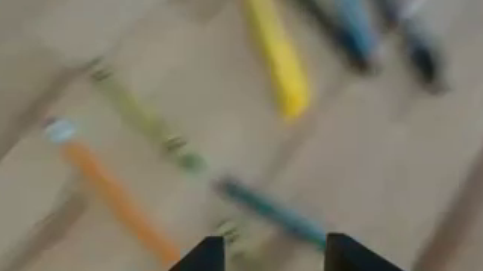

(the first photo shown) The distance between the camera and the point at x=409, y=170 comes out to 0.28 meters.
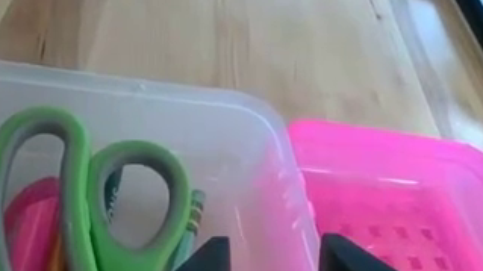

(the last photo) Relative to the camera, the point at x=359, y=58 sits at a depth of 0.35 meters.
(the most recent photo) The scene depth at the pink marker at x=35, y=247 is 0.15 meters.
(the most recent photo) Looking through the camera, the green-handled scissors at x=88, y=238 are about 0.15 meters away.
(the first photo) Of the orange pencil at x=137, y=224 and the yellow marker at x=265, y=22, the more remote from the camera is the yellow marker.
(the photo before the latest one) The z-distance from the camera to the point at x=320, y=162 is 0.28 meters.
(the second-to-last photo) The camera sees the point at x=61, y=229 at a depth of 0.25 meters.
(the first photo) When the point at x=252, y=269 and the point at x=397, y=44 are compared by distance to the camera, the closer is the point at x=252, y=269.
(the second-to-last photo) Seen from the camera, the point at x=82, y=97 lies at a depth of 0.28 meters.
